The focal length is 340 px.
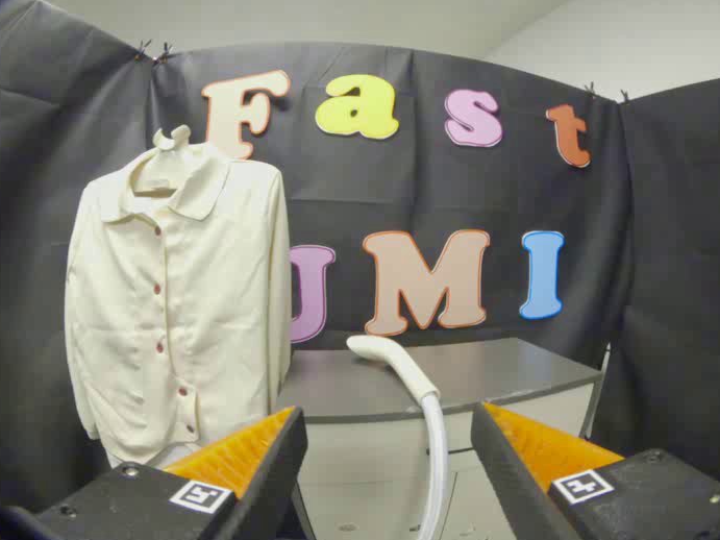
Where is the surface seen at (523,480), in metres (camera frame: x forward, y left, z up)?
(0.073, -0.047, -0.074)

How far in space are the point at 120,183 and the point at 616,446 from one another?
5.467 feet

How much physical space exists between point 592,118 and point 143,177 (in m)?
1.376

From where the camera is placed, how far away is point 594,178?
90.4cm

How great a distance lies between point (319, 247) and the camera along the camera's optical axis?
33.84 inches

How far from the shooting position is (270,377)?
0.486 metres

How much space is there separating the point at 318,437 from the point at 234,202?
401mm

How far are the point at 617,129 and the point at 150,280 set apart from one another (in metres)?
1.457

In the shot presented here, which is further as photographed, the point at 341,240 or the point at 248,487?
the point at 341,240

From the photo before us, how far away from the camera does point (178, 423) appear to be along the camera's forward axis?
1.460ft

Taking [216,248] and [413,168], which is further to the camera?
[413,168]

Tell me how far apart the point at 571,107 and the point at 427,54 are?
1.844ft

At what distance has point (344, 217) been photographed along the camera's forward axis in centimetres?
85.9

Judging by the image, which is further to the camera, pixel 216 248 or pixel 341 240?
pixel 341 240

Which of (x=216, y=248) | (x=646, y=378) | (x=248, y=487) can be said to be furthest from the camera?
(x=646, y=378)

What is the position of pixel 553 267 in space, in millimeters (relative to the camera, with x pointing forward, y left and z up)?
(908, -590, 7)

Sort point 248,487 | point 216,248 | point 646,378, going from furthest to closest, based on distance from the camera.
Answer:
point 646,378 → point 216,248 → point 248,487

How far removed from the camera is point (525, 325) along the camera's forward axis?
3.034 feet

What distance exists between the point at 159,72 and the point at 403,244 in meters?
1.069

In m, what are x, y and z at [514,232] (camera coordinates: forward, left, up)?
(0.897, -0.444, 0.123)

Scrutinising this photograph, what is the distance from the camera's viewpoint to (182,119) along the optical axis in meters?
0.799

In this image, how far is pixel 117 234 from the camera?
0.458m

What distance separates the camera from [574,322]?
887 mm
